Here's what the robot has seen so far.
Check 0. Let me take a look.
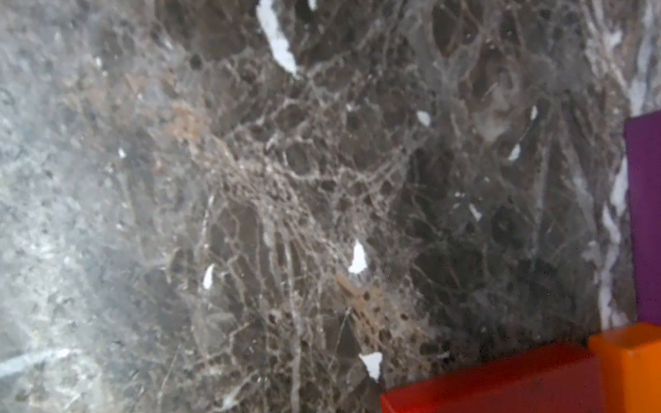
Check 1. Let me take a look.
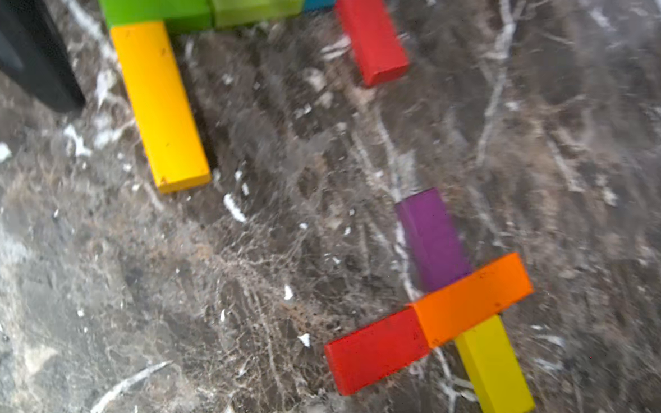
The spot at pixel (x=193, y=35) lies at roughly 25.1 centimeters from the camera.
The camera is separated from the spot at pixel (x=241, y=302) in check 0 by 9.8 centimeters.
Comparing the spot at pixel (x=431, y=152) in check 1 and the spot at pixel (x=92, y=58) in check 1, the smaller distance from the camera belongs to the spot at pixel (x=92, y=58) in check 1.
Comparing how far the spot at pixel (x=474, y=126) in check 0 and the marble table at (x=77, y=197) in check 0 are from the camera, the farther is the spot at pixel (x=474, y=126) in check 0.
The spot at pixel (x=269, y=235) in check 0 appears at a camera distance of 10.0 centimeters.
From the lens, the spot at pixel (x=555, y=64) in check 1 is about 34.2 centimeters away.
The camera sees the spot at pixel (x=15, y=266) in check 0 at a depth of 8.7 centimeters.
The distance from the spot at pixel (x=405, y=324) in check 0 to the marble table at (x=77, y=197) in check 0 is 9.1 centimeters.
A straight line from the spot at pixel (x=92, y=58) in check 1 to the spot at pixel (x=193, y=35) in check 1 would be 6.0 centimeters long.
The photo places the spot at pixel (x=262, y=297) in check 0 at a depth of 9.9 centimeters.
